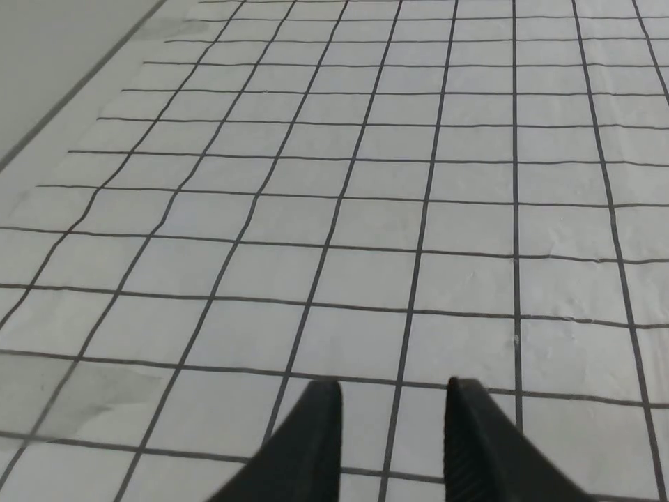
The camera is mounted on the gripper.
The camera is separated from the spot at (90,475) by 25.2 cm.
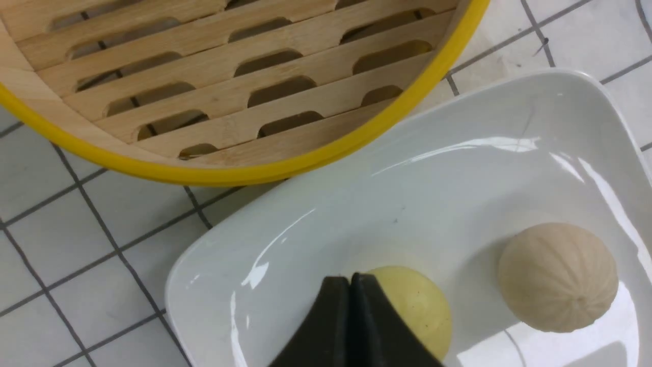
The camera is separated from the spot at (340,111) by 19.7 cm.
